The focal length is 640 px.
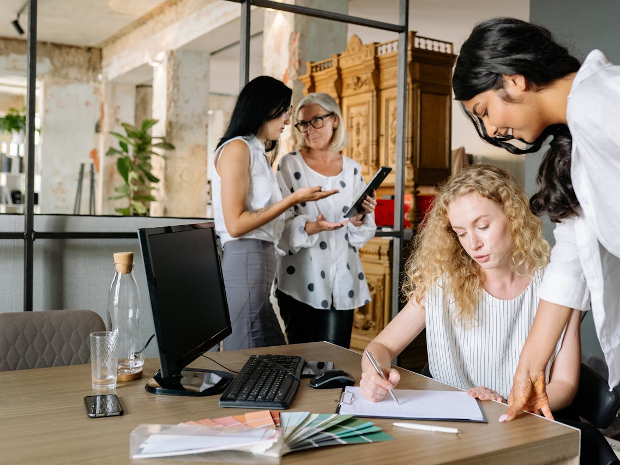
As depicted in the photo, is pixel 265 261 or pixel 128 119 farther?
pixel 128 119

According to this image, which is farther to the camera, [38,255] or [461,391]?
[38,255]

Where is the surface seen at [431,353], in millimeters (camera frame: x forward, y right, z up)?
(1720, 327, -327)

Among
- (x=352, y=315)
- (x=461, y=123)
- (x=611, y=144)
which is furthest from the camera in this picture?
(x=461, y=123)

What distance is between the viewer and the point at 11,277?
2.48 m

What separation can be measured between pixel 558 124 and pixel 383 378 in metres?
0.62

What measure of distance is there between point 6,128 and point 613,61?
9420 mm

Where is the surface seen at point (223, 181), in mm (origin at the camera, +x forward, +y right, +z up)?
(2246, -303, 179)

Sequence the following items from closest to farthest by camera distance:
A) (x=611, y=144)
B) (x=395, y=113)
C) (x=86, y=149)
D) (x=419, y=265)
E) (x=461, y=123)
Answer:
1. (x=611, y=144)
2. (x=419, y=265)
3. (x=395, y=113)
4. (x=461, y=123)
5. (x=86, y=149)

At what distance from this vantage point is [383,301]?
17.3 ft

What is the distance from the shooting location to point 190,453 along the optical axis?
3.26ft

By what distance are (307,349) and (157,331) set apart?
0.65 metres

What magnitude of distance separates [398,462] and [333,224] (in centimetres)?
164

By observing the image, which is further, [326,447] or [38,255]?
[38,255]

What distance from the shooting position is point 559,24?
3.54 meters

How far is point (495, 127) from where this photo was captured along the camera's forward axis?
125 centimetres

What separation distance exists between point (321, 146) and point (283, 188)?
251 millimetres

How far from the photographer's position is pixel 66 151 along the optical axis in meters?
10.4

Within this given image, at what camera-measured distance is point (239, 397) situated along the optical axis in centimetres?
129

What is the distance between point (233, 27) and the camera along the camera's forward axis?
7278mm

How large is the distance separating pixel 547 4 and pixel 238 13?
379cm

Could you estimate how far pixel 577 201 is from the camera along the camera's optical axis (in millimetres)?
1253

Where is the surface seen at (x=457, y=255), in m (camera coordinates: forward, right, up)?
(1.74, 0.40, -0.06)
